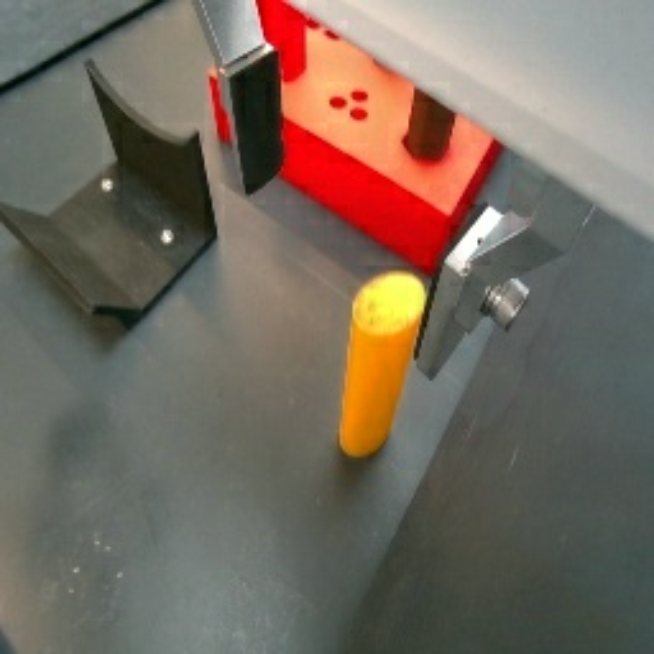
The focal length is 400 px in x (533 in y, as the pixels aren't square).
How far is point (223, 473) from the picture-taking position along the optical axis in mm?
241

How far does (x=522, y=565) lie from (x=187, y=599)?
165 mm

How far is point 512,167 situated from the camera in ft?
1.226

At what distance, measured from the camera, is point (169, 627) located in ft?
0.672

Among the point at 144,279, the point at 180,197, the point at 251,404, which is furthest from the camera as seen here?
the point at 180,197

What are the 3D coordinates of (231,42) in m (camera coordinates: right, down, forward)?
(-0.032, -0.077, 0.142)

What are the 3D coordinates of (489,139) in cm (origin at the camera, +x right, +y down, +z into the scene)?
(13.3, -11.1, 31.1)

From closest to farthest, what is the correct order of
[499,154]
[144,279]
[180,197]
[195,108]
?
[144,279]
[180,197]
[499,154]
[195,108]

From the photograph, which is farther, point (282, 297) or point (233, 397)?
point (282, 297)

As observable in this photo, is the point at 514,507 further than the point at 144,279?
No

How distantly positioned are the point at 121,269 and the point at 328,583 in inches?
8.80

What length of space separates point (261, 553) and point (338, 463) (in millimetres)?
59

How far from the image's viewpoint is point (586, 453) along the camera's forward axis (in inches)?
6.95

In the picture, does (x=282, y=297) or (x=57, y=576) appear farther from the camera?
(x=282, y=297)

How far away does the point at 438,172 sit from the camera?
0.953 ft

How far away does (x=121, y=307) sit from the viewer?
0.269m

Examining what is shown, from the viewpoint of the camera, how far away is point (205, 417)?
10.10 inches

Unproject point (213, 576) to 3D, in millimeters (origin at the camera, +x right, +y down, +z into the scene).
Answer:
(-58, 102, 216)

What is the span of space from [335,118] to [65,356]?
0.785ft

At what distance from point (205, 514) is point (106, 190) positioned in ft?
0.757

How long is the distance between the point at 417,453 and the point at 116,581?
0.180m

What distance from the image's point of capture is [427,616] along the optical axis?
0.576 feet

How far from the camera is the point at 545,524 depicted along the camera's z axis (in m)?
0.168
